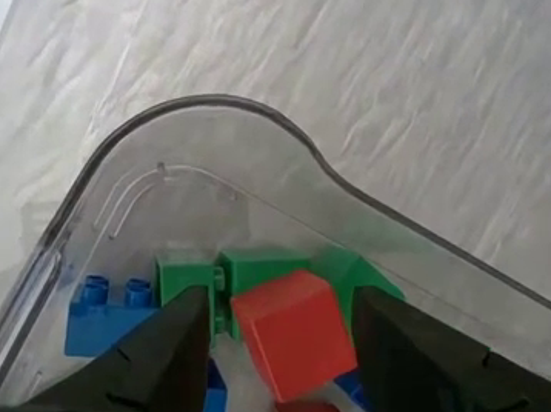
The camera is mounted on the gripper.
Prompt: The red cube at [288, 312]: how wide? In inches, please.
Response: 1.3 inches

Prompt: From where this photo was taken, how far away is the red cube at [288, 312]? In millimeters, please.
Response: 170 millimeters

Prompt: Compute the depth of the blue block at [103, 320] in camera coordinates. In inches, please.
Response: 6.9 inches

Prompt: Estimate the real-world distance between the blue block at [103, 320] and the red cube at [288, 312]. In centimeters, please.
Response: 6.4 centimeters

